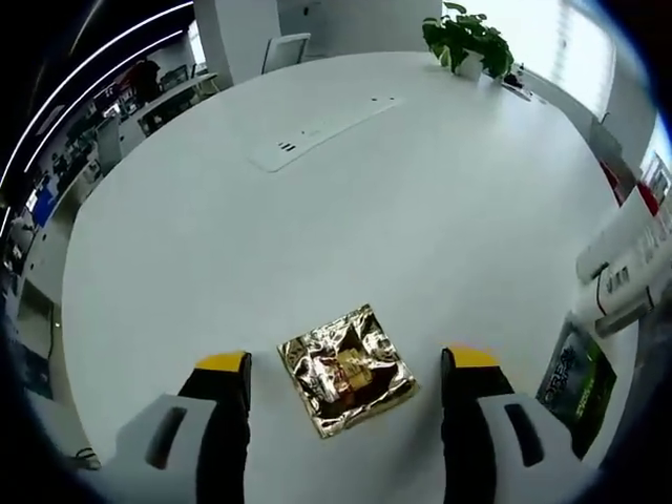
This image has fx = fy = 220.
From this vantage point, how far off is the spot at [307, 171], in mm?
Somewhere near 214 millimeters.
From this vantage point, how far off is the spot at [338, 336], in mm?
Somewhere near 128 millimeters.
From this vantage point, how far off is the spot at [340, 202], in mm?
Somewhere near 187 millimeters.
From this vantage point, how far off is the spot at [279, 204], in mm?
Somewhere near 191 millimeters.
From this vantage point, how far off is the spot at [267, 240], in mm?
Somewhere near 170 millimeters.
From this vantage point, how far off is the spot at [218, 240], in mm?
Somewhere near 174 millimeters.
